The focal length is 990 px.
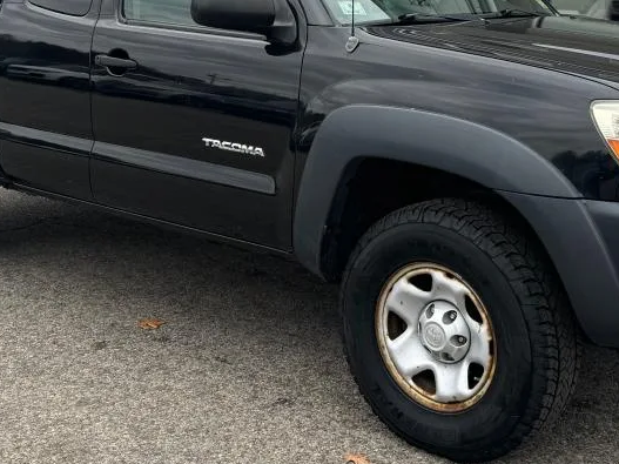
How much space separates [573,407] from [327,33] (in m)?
1.72

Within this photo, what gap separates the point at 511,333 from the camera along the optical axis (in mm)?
3151

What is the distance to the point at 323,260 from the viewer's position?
12.0ft

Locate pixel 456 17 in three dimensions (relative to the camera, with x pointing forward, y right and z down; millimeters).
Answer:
(4014, 610, -891)

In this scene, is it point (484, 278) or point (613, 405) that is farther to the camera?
point (613, 405)

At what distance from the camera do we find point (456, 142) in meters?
3.16

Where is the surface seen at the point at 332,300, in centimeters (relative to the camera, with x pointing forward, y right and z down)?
(509, 12, 34)

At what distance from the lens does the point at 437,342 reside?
3.38 meters

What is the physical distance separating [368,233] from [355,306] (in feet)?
0.85

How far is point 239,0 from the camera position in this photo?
3.49 meters

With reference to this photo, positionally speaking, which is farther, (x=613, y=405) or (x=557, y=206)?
(x=613, y=405)

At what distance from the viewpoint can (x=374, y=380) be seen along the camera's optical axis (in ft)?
11.8

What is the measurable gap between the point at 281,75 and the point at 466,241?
1.00 metres

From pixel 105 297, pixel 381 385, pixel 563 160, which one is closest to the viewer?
pixel 563 160

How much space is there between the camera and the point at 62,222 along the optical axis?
6.56m

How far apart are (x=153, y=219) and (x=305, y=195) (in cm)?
94

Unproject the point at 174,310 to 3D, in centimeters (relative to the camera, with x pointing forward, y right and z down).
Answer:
(493, -64, 37)

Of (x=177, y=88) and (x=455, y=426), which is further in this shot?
(x=177, y=88)

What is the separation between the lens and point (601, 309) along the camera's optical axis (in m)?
3.01

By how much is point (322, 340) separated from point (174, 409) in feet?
2.94

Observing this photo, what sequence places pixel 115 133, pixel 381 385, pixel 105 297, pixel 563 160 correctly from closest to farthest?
pixel 563 160
pixel 381 385
pixel 115 133
pixel 105 297

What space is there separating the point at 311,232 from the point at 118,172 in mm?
1101

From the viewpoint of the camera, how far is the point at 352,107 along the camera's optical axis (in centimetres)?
341
